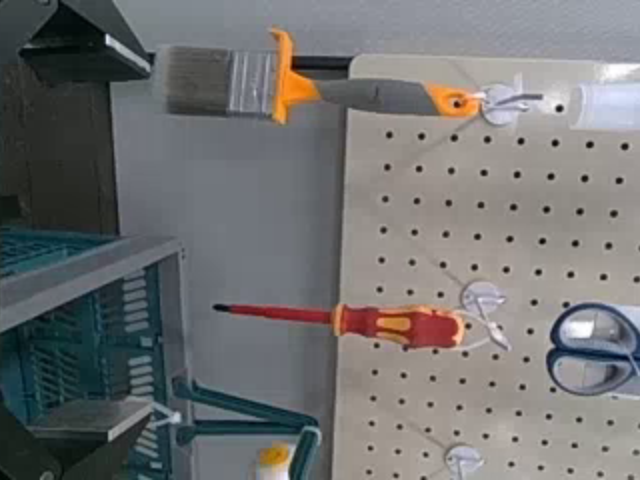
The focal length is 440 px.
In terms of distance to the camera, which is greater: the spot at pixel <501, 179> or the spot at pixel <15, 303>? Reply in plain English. the spot at pixel <501, 179>
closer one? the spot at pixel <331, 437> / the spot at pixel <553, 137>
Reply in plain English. The spot at pixel <553, 137> sits closer.
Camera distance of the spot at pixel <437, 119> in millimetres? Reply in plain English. It's roughly 378 millimeters from the lens.
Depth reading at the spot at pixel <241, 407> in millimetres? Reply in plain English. Roughly 363 millimeters.
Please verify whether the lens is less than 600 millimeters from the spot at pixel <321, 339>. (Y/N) Y
